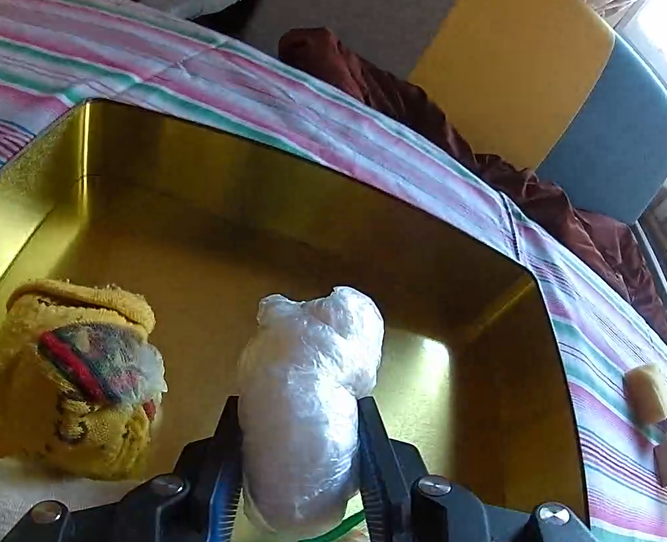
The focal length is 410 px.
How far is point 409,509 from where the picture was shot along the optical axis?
0.073 meters

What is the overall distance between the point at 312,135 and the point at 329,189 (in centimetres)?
12.5

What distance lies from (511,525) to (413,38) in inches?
35.46

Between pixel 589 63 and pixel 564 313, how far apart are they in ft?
2.515

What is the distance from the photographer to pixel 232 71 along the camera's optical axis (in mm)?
328

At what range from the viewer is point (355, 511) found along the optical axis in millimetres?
125

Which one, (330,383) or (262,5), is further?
(262,5)

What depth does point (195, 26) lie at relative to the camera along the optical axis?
0.366m

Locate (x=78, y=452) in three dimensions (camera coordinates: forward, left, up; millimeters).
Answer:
(81, 65, -46)

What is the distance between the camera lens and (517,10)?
2.269 ft

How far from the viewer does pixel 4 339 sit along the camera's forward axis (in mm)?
93

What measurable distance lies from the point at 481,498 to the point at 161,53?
0.413 m

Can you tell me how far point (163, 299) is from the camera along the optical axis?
0.172 meters

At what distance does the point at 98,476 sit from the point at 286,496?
0.173ft

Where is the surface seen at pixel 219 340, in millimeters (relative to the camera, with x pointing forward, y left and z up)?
(173, 50, -31)

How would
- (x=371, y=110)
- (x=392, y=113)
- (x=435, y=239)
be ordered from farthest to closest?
(x=392, y=113) > (x=371, y=110) > (x=435, y=239)

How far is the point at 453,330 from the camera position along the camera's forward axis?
242mm

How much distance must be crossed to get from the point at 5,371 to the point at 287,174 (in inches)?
6.08

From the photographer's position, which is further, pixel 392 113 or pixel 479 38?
pixel 479 38

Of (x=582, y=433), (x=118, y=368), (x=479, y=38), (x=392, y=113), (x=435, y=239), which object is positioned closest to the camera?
(x=118, y=368)

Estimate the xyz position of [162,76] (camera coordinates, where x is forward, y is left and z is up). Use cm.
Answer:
(28.4, 13.5, 16.2)

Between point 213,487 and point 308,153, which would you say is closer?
point 213,487

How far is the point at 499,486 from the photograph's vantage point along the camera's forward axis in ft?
0.595
